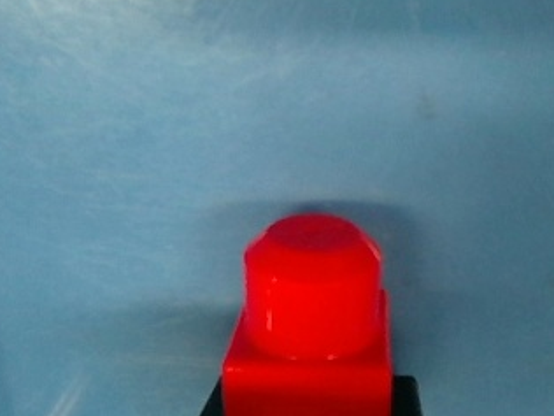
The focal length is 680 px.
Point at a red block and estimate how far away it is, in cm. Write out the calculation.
Location: (307, 362)
Edge pixels: (223, 371), (391, 371)
Apparent size = 391 - 223 = 168 px
Real size ≈ 3.1 cm
Depth = focal length * real size / apparent size = 680 * 3.1 / 168 = 12.5 cm
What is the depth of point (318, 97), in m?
0.140
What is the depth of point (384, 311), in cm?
14.1
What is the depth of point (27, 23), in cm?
13.5
